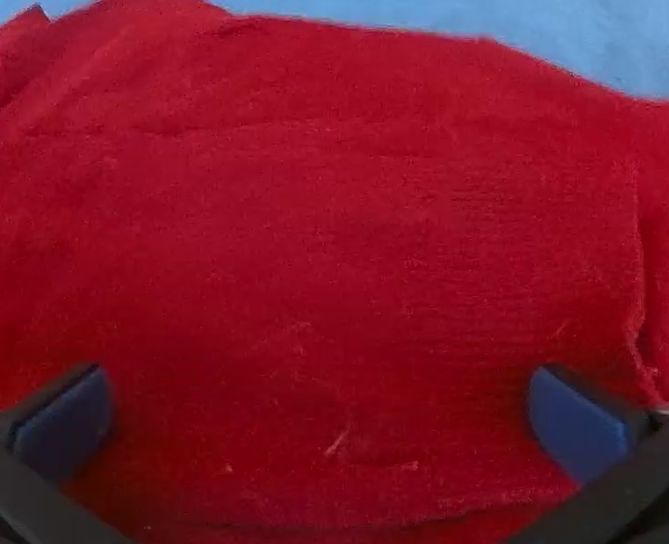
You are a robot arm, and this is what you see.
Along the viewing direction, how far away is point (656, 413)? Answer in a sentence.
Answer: The camera is separated from point (656, 413) by 0.092 m.
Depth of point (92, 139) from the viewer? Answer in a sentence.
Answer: Point (92, 139) appears at a camera distance of 0.205 m.
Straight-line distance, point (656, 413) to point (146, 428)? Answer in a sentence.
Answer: Taking depth into account, point (656, 413) and point (146, 428) are 0.099 m apart.
